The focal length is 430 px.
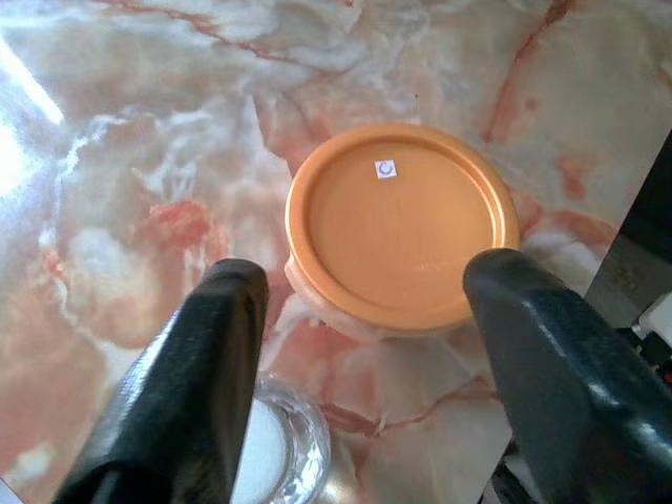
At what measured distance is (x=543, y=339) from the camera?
0.225 ft

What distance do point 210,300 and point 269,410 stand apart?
0.159 ft

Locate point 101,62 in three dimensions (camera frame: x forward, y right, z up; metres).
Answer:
(0.325, -0.186, 0.146)

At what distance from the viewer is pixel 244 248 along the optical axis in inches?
10.51

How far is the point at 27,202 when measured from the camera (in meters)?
0.27

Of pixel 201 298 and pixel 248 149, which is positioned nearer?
pixel 201 298

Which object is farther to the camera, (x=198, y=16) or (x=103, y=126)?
(x=198, y=16)

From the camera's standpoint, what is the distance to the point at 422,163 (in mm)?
239

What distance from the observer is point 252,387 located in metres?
0.08

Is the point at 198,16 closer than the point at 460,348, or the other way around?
the point at 460,348

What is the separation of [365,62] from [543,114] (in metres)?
0.14

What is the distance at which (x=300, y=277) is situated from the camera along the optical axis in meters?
0.21

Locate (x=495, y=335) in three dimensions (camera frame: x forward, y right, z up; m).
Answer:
(0.086, 0.031, -0.017)

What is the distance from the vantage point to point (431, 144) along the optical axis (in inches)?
9.37

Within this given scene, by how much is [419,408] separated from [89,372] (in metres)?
0.18

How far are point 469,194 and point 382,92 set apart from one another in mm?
136

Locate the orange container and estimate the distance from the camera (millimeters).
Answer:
[401, 224], 226 millimeters

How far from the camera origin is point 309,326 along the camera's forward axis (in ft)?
0.82
